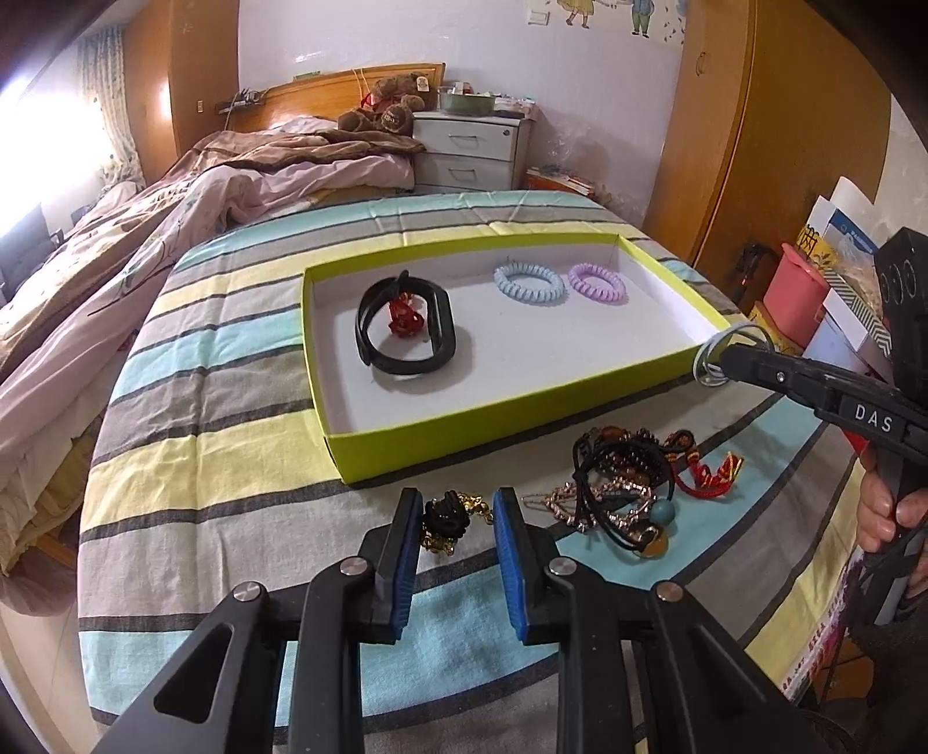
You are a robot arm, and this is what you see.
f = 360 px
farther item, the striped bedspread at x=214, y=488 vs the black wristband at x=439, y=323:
The black wristband.
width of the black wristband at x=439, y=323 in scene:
5.4 cm.
